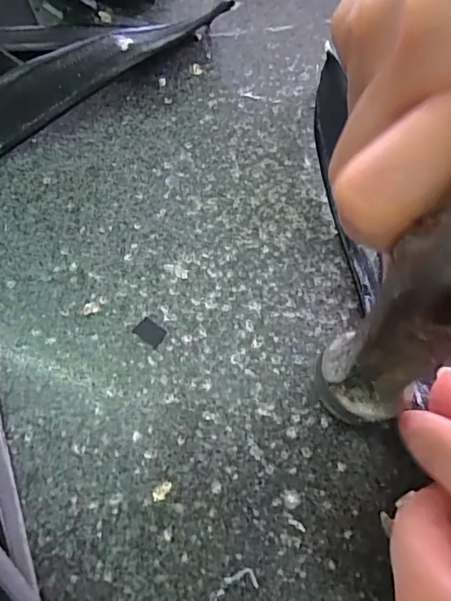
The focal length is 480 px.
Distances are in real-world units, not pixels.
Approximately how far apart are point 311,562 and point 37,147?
191 mm

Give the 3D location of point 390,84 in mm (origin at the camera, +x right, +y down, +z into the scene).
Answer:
(38, -50, 114)

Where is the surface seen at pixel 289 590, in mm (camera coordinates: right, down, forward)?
(18, 82, 141)

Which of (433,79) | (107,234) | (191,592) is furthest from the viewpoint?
(107,234)

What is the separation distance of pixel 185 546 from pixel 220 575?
0.041 feet

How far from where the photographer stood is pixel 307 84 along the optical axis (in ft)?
0.78

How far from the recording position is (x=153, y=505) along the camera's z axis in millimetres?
148

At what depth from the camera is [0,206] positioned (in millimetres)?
192

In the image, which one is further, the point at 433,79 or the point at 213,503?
the point at 213,503

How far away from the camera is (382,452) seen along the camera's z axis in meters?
0.16

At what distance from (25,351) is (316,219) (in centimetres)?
12.4

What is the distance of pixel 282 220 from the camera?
19.9 centimetres

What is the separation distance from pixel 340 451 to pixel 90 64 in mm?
186

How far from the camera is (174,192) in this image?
0.20m

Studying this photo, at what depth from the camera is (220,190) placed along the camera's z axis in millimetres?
204

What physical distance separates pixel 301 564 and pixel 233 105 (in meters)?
0.19

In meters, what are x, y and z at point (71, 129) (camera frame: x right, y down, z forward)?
(-0.071, -0.079, 0.214)

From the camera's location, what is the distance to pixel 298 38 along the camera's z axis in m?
0.26

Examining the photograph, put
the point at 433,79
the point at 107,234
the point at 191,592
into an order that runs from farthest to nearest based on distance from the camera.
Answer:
the point at 107,234
the point at 191,592
the point at 433,79

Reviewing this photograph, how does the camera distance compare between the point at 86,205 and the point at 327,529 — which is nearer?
the point at 327,529

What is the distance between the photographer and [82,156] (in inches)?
8.18

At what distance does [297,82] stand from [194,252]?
0.11m

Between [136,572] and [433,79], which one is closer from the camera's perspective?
[433,79]
